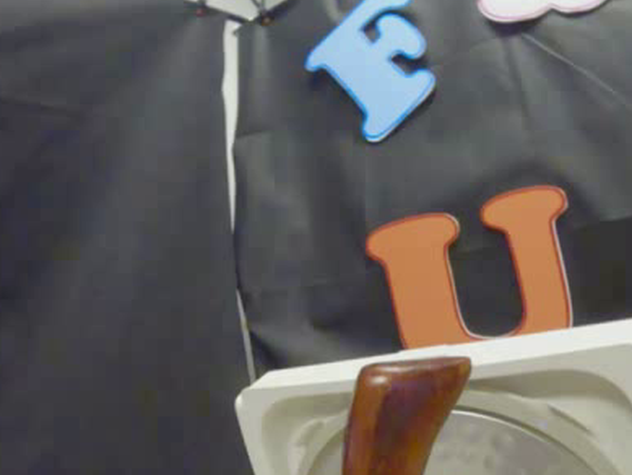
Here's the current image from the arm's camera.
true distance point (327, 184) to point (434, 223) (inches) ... 10
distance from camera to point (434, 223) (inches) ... 31
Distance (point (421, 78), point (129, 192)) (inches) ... 23
